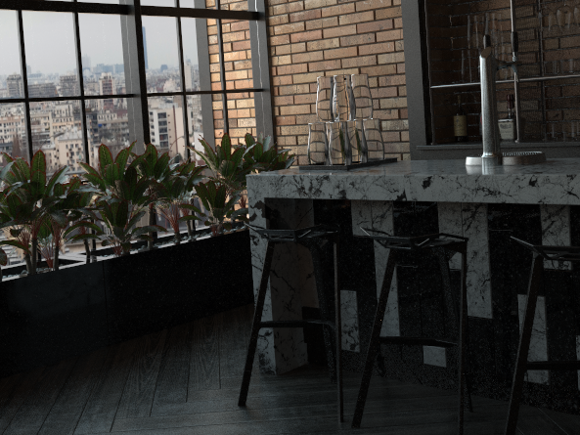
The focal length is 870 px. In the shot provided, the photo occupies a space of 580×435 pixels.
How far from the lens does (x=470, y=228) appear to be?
3.44 meters

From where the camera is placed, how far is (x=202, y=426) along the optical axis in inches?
132

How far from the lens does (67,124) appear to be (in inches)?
196

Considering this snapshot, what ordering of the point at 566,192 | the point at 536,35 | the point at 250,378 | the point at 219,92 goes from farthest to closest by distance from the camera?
the point at 219,92
the point at 536,35
the point at 250,378
the point at 566,192

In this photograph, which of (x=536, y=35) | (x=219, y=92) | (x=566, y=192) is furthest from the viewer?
(x=219, y=92)

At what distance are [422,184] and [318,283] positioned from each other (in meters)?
0.65

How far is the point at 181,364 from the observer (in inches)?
165

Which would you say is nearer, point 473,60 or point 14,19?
point 14,19

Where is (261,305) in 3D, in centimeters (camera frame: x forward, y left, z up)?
(359, 12, -36)

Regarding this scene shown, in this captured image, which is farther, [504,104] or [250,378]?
[504,104]

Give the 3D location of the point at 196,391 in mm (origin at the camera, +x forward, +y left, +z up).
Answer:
(3760, 405, -744)

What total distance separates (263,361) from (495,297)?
1109 mm

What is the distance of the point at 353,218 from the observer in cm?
379

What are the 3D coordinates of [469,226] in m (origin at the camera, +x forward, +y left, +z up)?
(3.44, -0.69, -0.03)

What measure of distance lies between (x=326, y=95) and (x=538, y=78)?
5.48 feet

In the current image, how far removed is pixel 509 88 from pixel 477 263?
2.42m

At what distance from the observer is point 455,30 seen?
5706 mm

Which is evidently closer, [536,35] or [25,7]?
[25,7]

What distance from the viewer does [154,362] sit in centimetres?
424

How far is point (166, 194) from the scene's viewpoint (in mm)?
5033

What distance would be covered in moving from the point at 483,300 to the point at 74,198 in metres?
2.10

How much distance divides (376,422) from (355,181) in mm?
925

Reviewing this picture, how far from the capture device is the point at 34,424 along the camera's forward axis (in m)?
3.44
